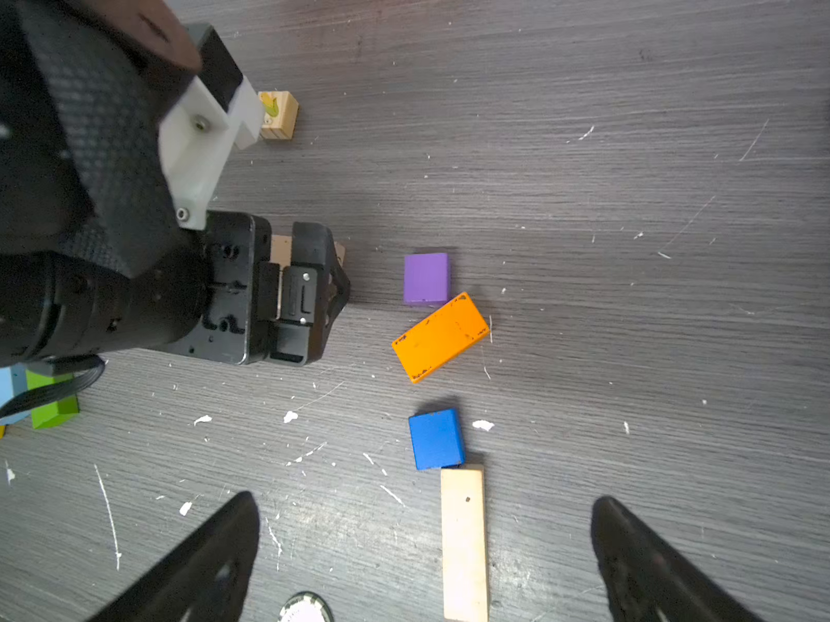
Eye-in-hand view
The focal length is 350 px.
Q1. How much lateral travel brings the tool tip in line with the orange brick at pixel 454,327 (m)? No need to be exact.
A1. 0.02 m right

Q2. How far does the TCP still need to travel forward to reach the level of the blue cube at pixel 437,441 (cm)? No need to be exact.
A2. 9 cm

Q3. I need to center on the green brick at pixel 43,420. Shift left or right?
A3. left

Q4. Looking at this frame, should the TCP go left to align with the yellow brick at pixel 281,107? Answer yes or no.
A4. yes

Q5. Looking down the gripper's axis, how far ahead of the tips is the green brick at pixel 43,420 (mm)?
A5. 162 mm

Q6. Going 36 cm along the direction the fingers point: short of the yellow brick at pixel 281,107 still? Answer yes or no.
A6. no

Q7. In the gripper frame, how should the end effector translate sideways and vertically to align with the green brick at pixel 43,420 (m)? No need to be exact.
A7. 0.31 m left, then 0.11 m down

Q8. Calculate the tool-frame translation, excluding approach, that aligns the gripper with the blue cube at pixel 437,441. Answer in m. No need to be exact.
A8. 0.01 m right, then 0.07 m down

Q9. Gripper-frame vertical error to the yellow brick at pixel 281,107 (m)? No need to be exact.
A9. 0.10 m up

